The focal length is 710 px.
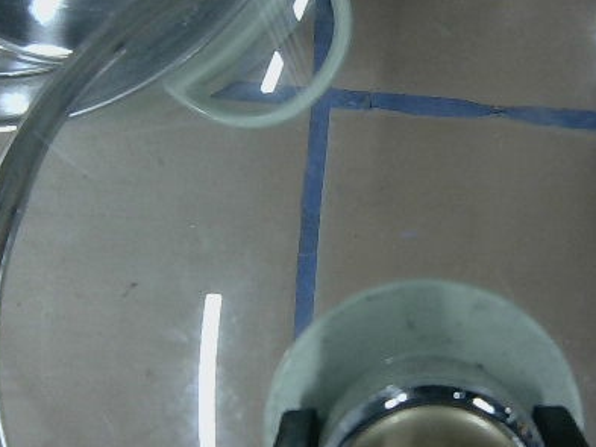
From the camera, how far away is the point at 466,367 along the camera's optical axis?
139 mm

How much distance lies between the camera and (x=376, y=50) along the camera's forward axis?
1.158 ft

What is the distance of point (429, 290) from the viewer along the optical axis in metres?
0.15

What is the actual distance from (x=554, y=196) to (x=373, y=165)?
97 mm

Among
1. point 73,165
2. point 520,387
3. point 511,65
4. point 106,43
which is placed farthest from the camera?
point 73,165

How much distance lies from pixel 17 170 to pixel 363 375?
0.341ft

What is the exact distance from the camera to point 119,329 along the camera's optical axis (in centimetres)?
40.5

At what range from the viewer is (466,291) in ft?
0.49

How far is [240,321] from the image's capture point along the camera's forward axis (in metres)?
0.40

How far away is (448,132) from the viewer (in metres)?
0.36

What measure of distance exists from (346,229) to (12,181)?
21.5cm

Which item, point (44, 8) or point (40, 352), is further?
point (40, 352)

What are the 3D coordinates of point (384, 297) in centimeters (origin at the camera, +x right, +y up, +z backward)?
(1.8, -1.6, -15.0)

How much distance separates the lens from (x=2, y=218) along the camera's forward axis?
18.7 centimetres

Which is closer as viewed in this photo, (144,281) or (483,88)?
(483,88)

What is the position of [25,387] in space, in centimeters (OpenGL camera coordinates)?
(-15.2, -9.2, -41.8)

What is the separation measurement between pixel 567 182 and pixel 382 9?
0.13 meters

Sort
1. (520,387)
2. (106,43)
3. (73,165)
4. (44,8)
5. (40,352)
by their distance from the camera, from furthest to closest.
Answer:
(40,352) > (73,165) > (44,8) > (106,43) > (520,387)

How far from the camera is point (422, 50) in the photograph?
351 millimetres

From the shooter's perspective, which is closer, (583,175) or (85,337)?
(583,175)

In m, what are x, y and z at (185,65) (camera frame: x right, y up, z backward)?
(-0.036, 0.051, -0.232)

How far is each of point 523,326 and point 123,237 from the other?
0.28 m

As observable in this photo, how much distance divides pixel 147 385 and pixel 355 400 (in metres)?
0.30
